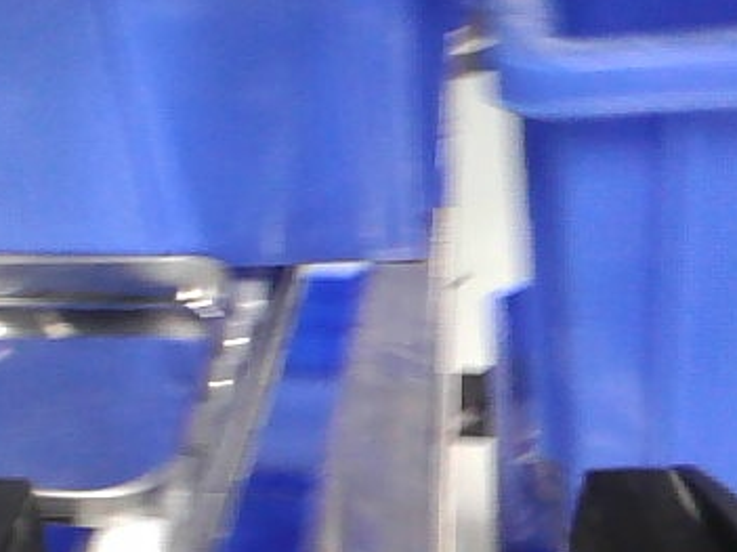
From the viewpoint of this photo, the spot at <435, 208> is 493 millimetres away.
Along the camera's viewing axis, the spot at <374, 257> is 492 millimetres out.
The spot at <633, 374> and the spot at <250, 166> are 209 millimetres apart.
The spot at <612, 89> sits 261 millimetres from the camera.
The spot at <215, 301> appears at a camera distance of 481 millimetres.
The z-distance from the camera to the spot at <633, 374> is 318 millimetres.
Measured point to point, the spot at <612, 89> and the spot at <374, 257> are 240 millimetres apart.
